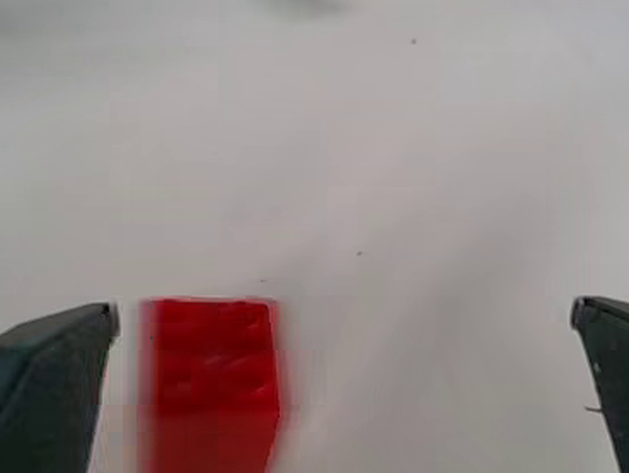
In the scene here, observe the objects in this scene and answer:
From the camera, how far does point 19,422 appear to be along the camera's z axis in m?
0.068

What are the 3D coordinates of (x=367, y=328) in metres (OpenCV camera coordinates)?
(0.016, 0.029, 0.210)

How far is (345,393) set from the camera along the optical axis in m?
0.190

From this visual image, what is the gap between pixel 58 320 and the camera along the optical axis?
3.47 inches

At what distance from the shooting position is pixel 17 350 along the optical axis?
7.4cm

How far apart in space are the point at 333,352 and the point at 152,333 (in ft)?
0.227

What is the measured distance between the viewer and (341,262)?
9.09 inches

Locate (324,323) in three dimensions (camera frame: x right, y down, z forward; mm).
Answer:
(3, 27, 209)

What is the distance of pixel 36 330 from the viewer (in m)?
0.082

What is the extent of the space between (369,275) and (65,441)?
0.156 meters

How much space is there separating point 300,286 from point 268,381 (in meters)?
0.078

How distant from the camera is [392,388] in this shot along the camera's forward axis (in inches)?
7.61

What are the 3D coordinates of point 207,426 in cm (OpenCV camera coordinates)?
(-2.2, 3.9, 13.8)

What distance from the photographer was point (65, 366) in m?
0.082

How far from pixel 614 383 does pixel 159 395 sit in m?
0.087

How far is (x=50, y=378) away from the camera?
7.6 cm
